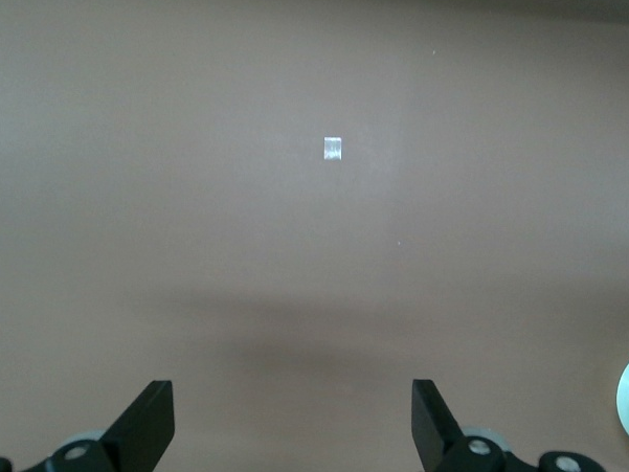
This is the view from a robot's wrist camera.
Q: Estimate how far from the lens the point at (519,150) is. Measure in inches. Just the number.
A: 22.5
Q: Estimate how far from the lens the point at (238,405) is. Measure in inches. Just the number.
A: 23.2
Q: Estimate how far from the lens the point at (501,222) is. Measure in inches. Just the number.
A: 22.7
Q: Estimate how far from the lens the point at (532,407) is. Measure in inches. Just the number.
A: 23.2
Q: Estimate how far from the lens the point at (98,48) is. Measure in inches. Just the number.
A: 22.3
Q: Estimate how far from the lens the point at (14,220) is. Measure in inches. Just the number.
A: 22.8
